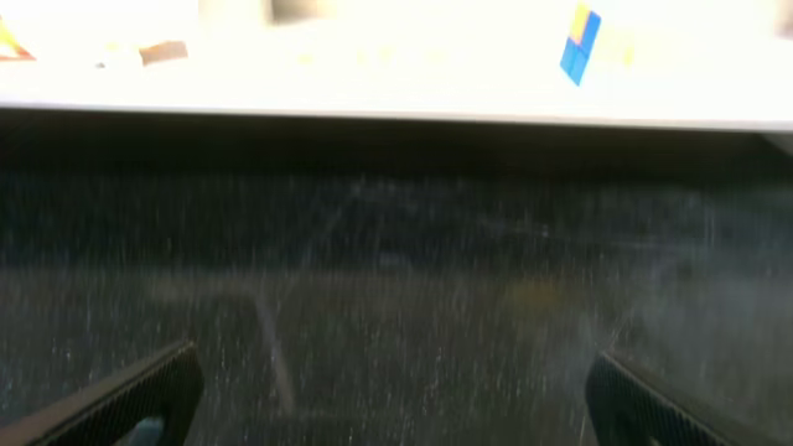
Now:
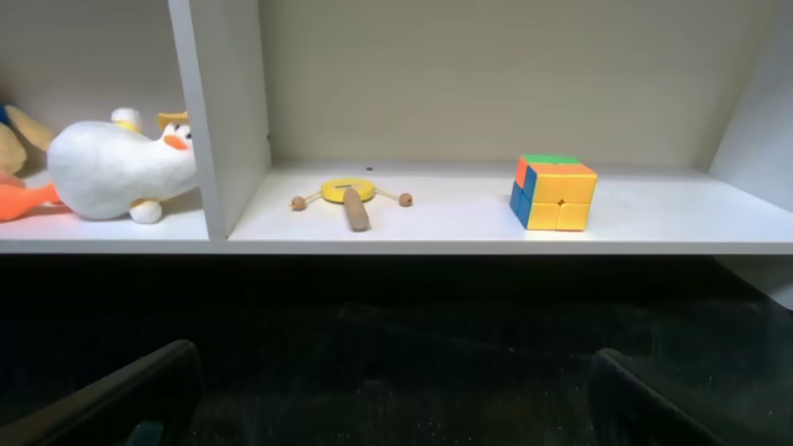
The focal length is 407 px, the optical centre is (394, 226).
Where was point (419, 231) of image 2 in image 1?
[448, 90]
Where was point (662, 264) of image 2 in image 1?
[721, 149]
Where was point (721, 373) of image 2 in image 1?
[783, 265]
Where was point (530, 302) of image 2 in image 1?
[568, 185]
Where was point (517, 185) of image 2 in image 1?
[571, 39]
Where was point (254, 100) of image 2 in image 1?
out of view
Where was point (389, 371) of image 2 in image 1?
[408, 250]
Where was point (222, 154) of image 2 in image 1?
out of view
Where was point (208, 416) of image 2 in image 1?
[212, 289]
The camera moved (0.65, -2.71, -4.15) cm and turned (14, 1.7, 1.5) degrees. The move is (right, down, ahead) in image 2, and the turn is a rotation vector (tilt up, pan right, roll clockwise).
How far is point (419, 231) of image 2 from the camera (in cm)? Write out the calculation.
Match in image 1: (448, 90)
Lens distortion: small
Without the rotation = (448, 90) rotated by (-14, -1.7, -1.5) degrees = (431, 193)
Disparity in y = 193 − 231 = -38 px
Pixels from centre = 193 − 226 = -33 px
Depth = (focal length × move down − pixels from centre × move ahead) / disparity = (407 × (-2.71) − (-33) × (-4.15)) / (-38) = (-1102.97 − 136.95) / (-38) = -1239.92 / (-38) = 32.6 cm
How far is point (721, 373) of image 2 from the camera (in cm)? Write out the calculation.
Match in image 1: (783, 265)
Lens distortion: small
Without the rotation = (783, 265) rotated by (-14, -1.7, -1.5) degrees = (782, 357)
Disparity in x = 782 − 721 = 61 px
Pixels from centre = 782 − 394 = 388 px
Depth = (focal length × move right − pixels from centre × move ahead) / disparity = (407 × 0.65 − 388 × (-4.15)) / 61 = (264.55 − (-1610.2)) / 61 = 1874.75 / 61 = 30.7 cm
